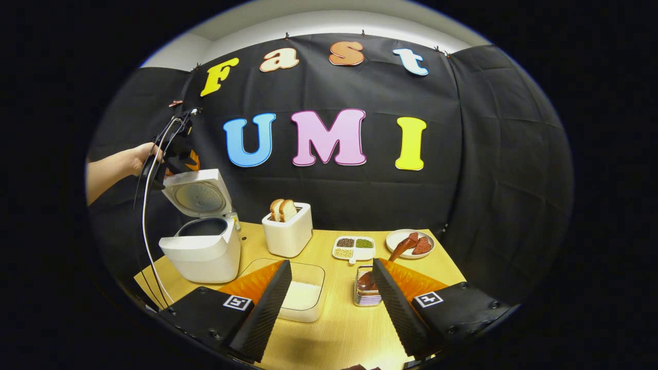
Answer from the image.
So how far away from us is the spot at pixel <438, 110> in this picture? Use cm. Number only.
67.4

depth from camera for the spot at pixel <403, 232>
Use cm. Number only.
64.0

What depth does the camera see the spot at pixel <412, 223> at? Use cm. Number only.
83.0

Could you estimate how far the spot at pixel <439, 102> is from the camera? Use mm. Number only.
660

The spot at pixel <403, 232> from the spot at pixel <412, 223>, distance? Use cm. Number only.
23.8

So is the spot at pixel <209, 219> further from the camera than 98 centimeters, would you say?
no

